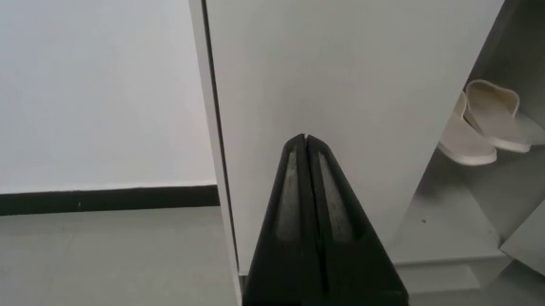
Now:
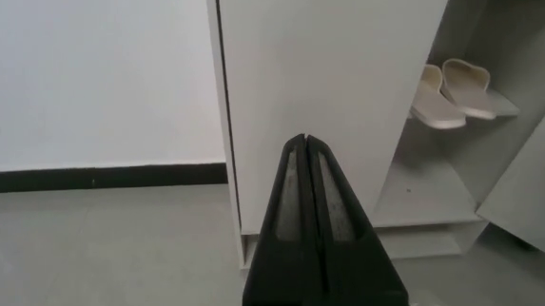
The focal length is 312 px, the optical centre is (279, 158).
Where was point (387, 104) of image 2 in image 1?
[409, 142]
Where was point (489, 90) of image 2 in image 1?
[518, 115]
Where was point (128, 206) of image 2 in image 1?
[117, 232]
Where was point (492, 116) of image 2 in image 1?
[526, 149]
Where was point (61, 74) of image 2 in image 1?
[38, 93]
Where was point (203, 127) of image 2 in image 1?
[197, 148]
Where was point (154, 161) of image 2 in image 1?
[144, 183]
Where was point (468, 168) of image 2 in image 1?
[490, 197]
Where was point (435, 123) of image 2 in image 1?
[461, 158]
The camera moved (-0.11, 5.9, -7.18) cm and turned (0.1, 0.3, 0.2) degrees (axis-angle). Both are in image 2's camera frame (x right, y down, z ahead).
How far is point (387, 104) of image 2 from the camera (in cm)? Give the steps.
Same point in image 1: (409, 142)
Lens distortion: small
Without the rotation = (409, 142) rotated by (-0.1, -0.3, -0.2) degrees = (407, 142)
Shift in y = 142 - 104 = 38 px
Pixels from centre = 142 - 158 = -16 px
Depth = (focal length * move down - pixels from centre * move ahead) / shift = (312 * 5.9 - (-16) * (-7.18)) / 38 = (1840.8 - 114.88) / 38 = 1725.92 / 38 = 45.4 cm
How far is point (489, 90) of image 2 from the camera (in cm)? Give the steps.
Same point in image 1: (518, 115)
Lens distortion: small
Without the rotation = (518, 115) rotated by (-0.1, -0.3, -0.2) degrees = (515, 115)
Shift in x = 515 - 489 = 26 px
Pixels from centre = 515 - 279 = 236 px
Depth = (focal length * move right - pixels from centre * move ahead) / shift = (312 * (-0.11) - 236 * (-7.18)) / 26 = (-34.32 - (-1694.48)) / 26 = 1660.16 / 26 = 63.9 cm
